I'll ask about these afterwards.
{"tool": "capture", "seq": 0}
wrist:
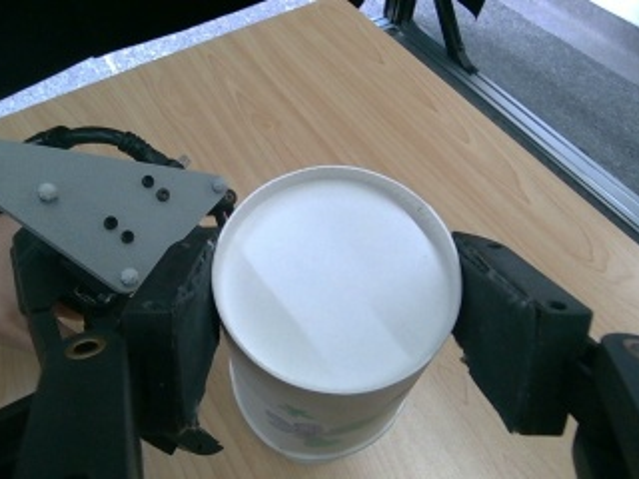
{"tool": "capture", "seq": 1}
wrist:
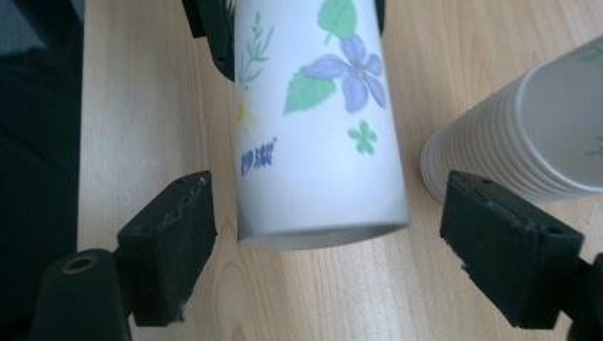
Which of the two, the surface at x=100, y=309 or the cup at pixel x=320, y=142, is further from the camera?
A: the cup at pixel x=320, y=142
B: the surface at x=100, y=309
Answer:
A
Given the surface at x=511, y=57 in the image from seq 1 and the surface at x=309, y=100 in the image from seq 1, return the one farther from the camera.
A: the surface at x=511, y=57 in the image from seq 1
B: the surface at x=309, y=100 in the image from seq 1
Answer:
A
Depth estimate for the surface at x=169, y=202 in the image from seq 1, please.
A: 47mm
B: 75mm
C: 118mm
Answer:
B
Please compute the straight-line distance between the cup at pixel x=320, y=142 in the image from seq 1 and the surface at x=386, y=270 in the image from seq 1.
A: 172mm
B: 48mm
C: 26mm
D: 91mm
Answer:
A
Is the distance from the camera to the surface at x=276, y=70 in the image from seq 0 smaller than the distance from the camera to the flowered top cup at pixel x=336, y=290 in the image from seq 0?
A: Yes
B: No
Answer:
B
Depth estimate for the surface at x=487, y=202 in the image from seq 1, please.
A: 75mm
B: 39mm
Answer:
A
